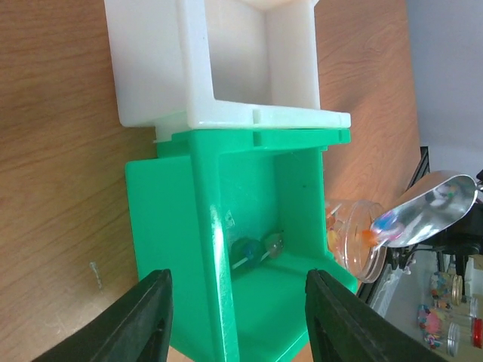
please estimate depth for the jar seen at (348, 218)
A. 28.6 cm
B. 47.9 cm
A. 28.6 cm
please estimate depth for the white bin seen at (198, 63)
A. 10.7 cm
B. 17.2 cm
A. 10.7 cm
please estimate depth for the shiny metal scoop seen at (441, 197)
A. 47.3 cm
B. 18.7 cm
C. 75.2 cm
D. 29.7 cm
D. 29.7 cm
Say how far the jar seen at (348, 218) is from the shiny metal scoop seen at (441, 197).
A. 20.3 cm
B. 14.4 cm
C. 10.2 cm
C. 10.2 cm
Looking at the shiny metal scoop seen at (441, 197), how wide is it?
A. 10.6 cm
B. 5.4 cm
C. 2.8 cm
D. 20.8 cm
B. 5.4 cm
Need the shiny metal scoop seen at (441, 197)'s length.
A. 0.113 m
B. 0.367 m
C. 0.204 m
A. 0.113 m
